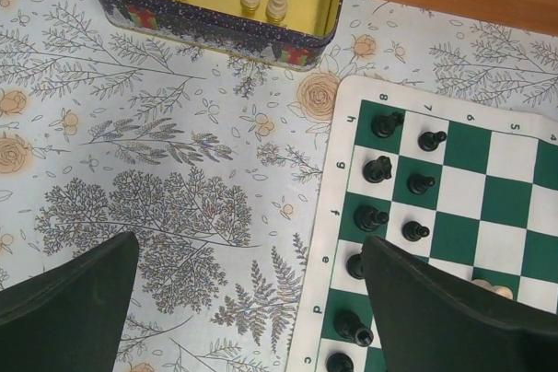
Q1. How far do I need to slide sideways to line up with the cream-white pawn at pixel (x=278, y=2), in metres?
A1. right: 0.018 m

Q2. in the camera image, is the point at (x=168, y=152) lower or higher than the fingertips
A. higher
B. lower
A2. A

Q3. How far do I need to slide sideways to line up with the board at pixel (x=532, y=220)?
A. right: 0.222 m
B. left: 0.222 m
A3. A

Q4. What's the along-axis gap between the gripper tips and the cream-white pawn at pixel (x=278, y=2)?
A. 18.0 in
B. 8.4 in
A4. B

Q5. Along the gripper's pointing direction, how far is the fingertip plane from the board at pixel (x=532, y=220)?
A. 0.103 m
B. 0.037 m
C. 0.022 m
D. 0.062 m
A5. A

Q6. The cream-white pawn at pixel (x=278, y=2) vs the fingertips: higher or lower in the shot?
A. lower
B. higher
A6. B

